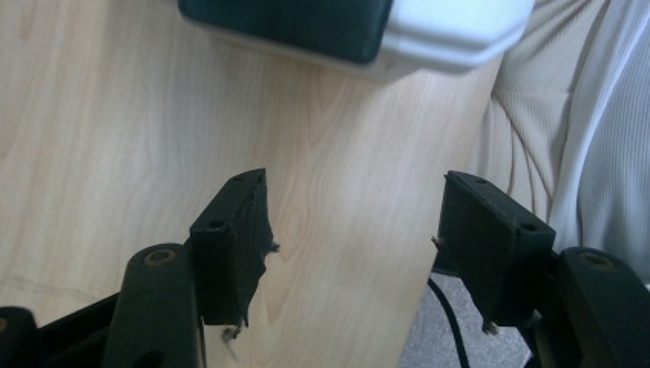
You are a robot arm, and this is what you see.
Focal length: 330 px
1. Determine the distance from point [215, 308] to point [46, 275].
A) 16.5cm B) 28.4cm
B)
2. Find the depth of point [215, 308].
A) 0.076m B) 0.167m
A)
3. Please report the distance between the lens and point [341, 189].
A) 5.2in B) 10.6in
B)
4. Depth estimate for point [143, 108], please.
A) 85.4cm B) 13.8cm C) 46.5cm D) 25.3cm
D)
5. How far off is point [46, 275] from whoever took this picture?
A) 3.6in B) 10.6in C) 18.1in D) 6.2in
B)
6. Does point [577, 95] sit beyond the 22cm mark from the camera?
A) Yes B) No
A)
